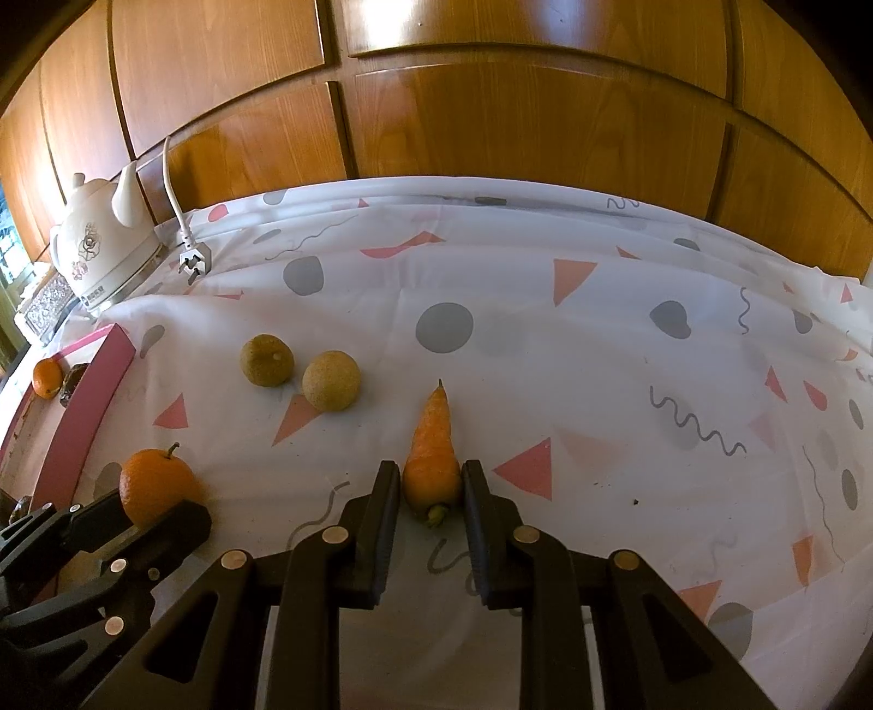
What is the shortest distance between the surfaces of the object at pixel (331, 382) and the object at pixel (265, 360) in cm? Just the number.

1.7

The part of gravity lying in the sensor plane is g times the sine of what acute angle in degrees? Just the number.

42

